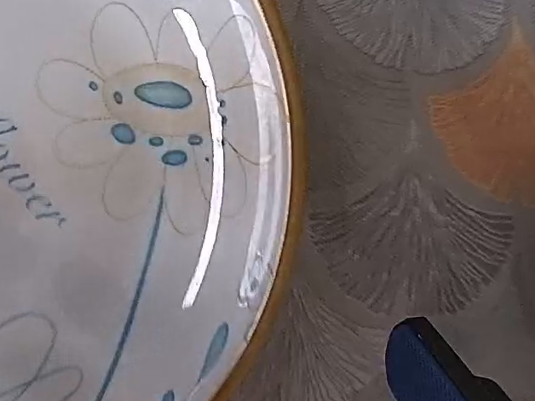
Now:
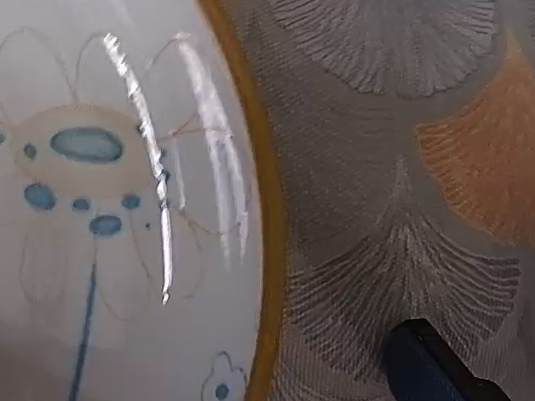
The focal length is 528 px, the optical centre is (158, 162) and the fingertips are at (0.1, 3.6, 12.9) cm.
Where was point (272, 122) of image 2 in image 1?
[309, 85]
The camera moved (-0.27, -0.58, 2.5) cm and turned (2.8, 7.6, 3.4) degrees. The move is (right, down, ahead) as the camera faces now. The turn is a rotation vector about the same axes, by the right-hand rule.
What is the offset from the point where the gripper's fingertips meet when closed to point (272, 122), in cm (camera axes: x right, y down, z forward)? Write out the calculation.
In image 1: (309, 85)
Lens distortion: too large to triangulate
Estimated depth: about 9.5 cm
Right of the camera = (x - centre x) * depth / focal length = (272 - 158) * 9.5 / 528 = 2.1 cm
Down from the camera = (y - centre y) * depth / focal length = (122 - 162) * 9.5 / 528 = -0.7 cm
Offset = (right, down, depth) - fingertips = (2.1, -0.7, 9.5) - (0.1, 3.6, 12.9) = (2.0, -4.3, -3.4) cm
Between the fingers? no
